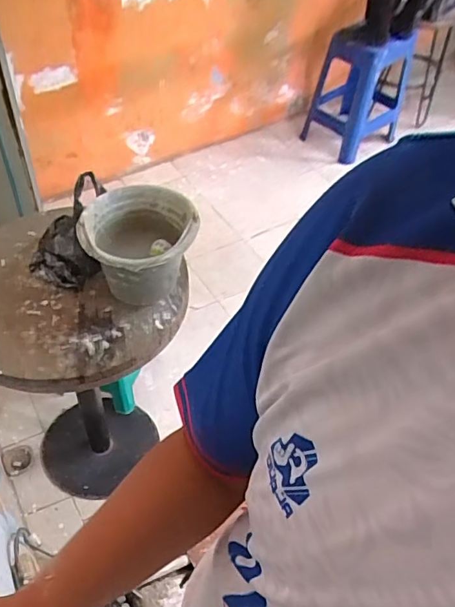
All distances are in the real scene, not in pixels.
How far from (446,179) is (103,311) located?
968mm

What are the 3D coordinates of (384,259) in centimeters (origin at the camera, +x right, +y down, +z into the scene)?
(6.3, -1.3, 24.6)

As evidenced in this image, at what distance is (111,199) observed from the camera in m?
1.191

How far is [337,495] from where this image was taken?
0.741ft

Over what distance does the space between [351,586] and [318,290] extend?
139 millimetres

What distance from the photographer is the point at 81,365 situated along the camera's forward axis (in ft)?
3.359

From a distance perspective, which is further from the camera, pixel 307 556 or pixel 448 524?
pixel 307 556

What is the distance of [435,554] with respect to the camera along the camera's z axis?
192 millimetres

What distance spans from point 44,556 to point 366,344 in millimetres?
1512

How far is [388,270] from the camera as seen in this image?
0.806ft

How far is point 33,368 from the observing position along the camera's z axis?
3.273ft

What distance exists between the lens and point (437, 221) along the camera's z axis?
0.244 m

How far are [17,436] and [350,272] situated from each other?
1.763 m

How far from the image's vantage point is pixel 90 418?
1.788m

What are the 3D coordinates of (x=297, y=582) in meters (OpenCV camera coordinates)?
(0.038, 0.147, 0.244)

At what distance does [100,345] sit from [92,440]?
789 mm

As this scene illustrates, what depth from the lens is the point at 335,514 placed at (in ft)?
0.735

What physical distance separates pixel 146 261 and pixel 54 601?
2.550ft

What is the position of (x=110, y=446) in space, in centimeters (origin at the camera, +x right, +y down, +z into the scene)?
(-43.1, 52.6, 172.2)
